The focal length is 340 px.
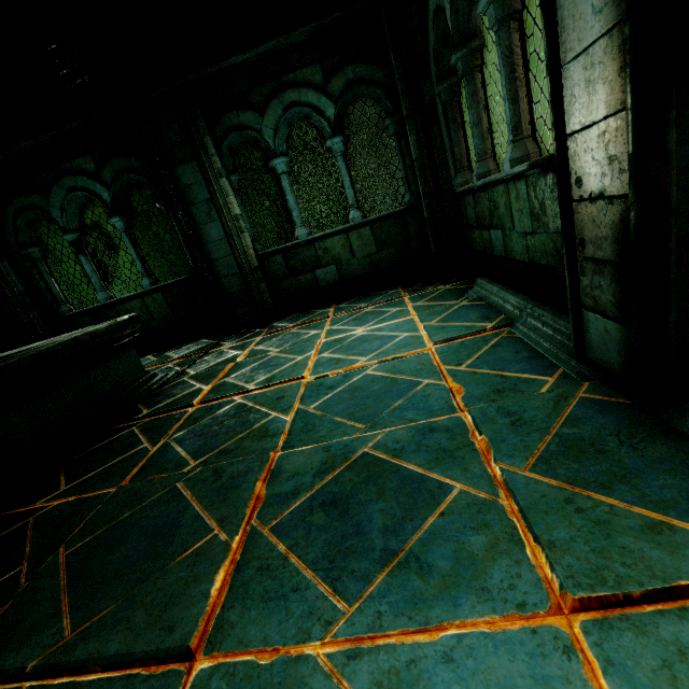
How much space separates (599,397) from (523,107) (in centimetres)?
248

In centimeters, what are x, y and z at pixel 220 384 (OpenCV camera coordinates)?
(-131, 43, 364)

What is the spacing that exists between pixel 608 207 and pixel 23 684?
2.91 metres

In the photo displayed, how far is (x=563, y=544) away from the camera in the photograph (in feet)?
3.59

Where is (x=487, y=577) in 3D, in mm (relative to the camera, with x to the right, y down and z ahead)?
(455, 743, 1099)

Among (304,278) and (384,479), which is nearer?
(384,479)

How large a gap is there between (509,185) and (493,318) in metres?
1.28

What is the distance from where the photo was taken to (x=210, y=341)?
5867 millimetres

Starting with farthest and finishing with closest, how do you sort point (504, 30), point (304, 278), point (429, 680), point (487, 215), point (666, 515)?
point (304, 278) → point (487, 215) → point (504, 30) → point (666, 515) → point (429, 680)

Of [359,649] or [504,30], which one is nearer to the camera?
[359,649]

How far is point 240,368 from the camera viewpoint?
13.0 ft

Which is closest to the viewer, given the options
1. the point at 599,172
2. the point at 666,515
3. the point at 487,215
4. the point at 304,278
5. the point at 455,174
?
the point at 666,515

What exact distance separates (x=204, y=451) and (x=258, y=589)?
52.4 inches

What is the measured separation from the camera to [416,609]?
107 centimetres

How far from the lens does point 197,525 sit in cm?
168

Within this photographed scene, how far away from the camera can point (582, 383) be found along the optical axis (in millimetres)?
1834

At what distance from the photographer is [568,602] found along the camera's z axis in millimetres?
958

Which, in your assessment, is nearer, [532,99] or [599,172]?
[599,172]

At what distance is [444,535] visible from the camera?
4.20 ft

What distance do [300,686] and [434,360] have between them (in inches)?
85.2

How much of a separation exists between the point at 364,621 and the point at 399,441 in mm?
899

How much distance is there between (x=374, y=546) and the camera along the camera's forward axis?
4.35 feet

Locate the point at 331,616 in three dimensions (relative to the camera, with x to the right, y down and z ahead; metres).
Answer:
(-0.04, 0.89, 1.13)
